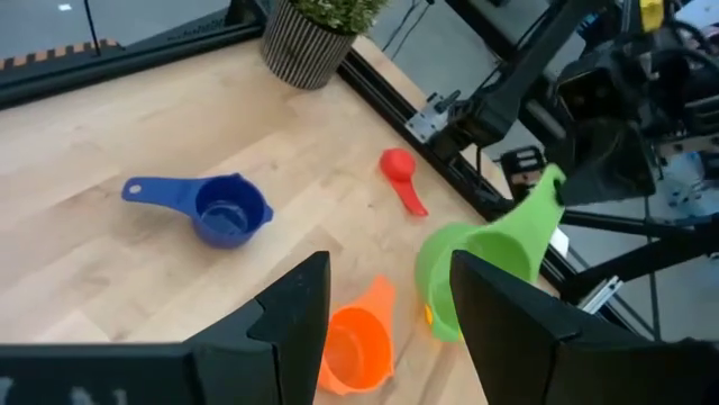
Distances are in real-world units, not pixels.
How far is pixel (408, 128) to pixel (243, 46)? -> 31.6 centimetres
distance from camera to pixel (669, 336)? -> 244.5 centimetres
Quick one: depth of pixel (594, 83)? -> 28.4 centimetres
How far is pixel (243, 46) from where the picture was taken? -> 59.1 centimetres
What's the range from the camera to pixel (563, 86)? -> 29.9 centimetres
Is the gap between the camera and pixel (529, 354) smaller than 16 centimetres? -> yes
